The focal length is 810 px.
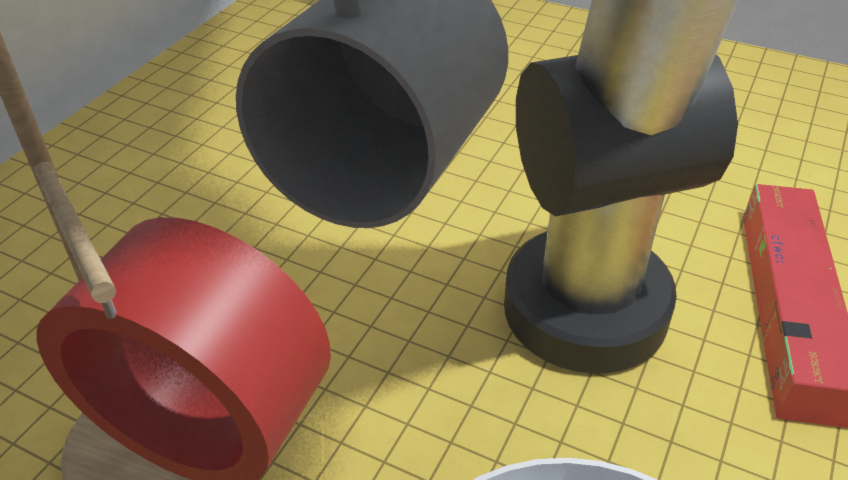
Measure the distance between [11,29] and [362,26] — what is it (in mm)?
572

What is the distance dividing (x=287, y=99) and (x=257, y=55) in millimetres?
52

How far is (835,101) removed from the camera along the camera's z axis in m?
0.78

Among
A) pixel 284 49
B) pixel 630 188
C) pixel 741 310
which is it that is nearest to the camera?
pixel 284 49

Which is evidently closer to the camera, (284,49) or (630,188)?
(284,49)

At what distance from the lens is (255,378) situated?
27.3 cm

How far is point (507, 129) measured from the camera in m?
0.75

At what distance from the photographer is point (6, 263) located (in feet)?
2.05

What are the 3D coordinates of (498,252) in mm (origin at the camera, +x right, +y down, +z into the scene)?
(57, 10, 628)

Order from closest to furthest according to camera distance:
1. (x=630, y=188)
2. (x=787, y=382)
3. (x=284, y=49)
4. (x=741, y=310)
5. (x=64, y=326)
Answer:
1. (x=64, y=326)
2. (x=284, y=49)
3. (x=630, y=188)
4. (x=787, y=382)
5. (x=741, y=310)

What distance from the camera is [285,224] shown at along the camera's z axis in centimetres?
65.4

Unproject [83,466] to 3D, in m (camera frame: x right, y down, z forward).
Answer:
(-0.200, 0.133, 0.477)

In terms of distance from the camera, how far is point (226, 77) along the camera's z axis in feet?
2.68

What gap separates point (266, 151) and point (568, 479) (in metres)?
0.23

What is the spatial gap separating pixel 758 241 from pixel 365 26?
0.40m

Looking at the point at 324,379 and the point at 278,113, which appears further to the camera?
the point at 324,379

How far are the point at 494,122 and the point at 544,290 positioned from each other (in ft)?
0.83

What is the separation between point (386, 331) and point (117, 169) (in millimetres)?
305

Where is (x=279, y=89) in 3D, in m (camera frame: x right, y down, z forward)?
(-0.065, -0.068, 0.367)

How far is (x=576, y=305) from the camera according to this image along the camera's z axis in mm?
533

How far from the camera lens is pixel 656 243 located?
0.63 metres

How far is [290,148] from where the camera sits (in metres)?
0.37

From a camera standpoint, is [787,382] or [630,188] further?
[787,382]
